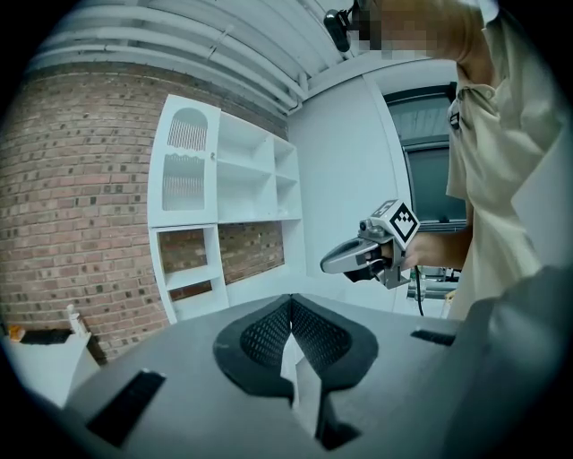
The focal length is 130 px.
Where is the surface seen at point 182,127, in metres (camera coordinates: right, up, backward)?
(-0.504, 0.480, -0.451)

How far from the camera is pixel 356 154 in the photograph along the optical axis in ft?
3.50

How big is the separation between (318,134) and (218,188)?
3.855ft

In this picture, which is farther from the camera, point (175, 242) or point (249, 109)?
point (249, 109)

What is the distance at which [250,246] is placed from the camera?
113.5 centimetres

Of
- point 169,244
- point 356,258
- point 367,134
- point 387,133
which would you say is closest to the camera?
point 356,258

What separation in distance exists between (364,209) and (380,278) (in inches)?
40.35

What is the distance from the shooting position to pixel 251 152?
1.05m

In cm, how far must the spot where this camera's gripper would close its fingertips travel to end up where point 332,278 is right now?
132.8

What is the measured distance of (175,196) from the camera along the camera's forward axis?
1.525ft

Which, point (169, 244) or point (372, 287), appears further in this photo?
point (372, 287)

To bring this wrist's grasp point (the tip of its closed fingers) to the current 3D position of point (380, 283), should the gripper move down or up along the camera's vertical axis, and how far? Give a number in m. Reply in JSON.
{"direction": "down", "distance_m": 0.437}

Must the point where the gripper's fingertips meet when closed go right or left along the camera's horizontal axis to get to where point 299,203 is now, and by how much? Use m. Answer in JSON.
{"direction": "right", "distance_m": 0.087}

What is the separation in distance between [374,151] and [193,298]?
1767mm

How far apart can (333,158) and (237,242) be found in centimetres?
118.2

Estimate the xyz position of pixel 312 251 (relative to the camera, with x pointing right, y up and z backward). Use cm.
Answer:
(26.2, -24.2, -141.9)

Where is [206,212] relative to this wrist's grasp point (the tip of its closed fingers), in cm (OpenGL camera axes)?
(-38.6, 13.1, -45.5)

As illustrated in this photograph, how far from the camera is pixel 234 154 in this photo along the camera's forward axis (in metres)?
0.94

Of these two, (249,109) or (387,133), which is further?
(249,109)

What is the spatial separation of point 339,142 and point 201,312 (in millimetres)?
1745

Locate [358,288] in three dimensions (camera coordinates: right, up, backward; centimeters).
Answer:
(66.3, -56.3, -113.6)

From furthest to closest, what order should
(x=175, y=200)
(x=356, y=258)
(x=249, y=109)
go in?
(x=249, y=109), (x=175, y=200), (x=356, y=258)

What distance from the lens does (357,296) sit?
44.91 inches

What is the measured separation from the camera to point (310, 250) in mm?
1436

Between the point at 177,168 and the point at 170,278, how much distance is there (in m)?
0.52

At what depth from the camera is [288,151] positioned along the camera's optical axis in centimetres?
114.7

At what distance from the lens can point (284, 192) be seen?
1.19 metres
